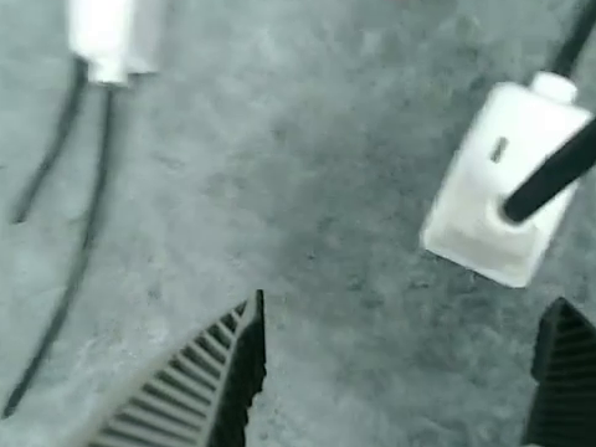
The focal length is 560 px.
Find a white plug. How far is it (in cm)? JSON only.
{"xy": [523, 123], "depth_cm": 15.5}
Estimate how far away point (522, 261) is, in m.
0.153
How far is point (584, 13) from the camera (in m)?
0.159
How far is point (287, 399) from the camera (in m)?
0.182
